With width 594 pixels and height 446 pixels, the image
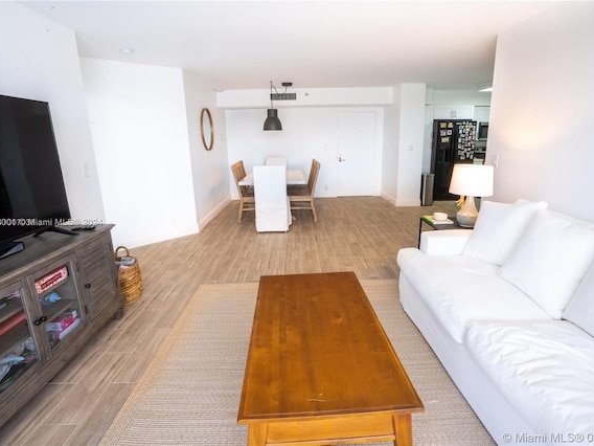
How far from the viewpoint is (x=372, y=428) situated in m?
1.27

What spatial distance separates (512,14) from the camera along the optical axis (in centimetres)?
252

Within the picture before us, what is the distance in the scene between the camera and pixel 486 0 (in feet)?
7.48

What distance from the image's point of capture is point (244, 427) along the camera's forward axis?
1585mm

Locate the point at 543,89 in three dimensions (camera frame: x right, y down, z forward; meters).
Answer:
(1.90, -1.03, 2.45)

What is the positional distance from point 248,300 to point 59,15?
2624 mm

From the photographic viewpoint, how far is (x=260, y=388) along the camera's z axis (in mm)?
1254

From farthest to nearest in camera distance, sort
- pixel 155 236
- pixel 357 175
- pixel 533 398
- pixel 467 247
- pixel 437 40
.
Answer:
1. pixel 357 175
2. pixel 155 236
3. pixel 437 40
4. pixel 467 247
5. pixel 533 398

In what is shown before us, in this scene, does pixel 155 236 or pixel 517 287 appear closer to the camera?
pixel 517 287

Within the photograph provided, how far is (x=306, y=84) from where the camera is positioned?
228 inches

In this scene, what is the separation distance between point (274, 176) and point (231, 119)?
3.11m

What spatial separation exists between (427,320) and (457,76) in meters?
4.65

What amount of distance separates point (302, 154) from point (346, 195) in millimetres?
1383

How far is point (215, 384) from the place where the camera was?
188cm

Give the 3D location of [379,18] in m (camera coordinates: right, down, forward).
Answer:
(0.67, -1.66, 2.60)

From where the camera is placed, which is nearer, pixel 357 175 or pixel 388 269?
pixel 388 269

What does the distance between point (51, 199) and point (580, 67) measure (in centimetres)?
360

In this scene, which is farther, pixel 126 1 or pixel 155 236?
pixel 155 236

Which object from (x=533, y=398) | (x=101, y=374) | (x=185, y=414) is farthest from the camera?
(x=101, y=374)

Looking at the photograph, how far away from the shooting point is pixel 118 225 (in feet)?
13.7

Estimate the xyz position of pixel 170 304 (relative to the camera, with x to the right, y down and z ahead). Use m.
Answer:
(-1.10, 0.71, 2.85)

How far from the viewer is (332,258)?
3.79 metres

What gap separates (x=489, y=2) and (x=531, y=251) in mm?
1831
